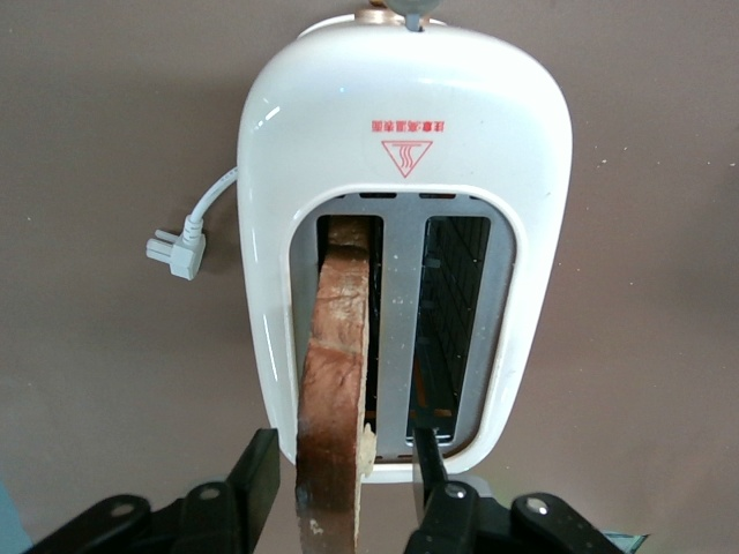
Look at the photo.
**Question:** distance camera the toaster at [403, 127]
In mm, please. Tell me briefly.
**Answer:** Depth: 147mm.

